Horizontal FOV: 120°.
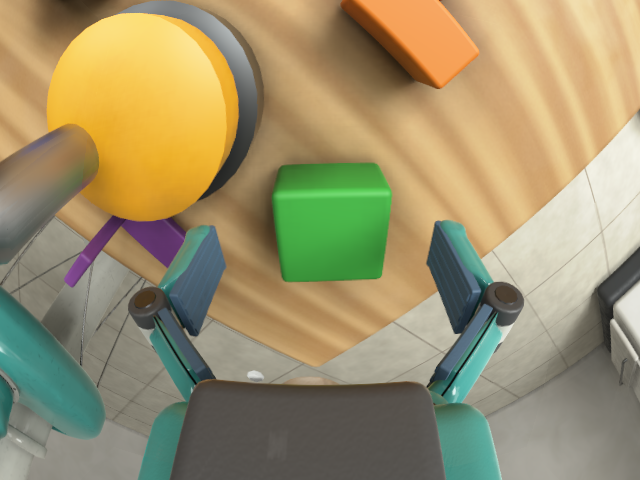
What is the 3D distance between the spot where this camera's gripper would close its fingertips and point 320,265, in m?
0.035

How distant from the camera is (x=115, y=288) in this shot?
746 mm

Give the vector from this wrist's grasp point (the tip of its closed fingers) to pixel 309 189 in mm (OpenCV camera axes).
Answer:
(-7, -26, 9)

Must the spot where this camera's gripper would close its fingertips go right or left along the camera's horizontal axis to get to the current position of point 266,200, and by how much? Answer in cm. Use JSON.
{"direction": "left", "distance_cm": 3.6}

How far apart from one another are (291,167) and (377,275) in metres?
0.079

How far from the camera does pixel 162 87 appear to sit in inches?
3.71

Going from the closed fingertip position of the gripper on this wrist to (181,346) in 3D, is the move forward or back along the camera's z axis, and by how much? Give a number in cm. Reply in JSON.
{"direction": "back", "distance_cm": 5.8}

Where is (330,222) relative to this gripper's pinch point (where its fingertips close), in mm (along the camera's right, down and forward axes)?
(3, -10, 17)

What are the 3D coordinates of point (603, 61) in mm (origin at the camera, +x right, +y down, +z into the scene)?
(202, -127, 123)

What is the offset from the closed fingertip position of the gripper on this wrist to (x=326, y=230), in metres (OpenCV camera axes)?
(0.001, -0.006, 0.019)

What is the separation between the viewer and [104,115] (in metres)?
0.097

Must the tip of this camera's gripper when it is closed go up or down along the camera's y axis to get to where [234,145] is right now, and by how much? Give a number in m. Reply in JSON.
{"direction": "up", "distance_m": 0.049}

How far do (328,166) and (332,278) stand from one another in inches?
2.51

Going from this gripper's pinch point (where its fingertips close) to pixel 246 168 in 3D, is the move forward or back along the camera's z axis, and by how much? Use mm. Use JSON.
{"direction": "forward", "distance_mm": 40}

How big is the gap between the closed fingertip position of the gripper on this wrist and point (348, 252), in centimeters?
3.1

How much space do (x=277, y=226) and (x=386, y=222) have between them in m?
0.056

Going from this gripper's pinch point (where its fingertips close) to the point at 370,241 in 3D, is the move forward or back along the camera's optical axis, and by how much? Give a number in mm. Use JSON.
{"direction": "forward", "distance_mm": 24}

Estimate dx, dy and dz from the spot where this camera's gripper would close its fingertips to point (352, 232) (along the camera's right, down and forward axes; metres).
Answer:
(0.015, -0.006, 0.020)

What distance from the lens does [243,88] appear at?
0.127m

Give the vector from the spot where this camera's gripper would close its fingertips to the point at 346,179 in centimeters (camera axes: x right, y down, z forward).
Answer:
(1.1, -3.3, 1.7)
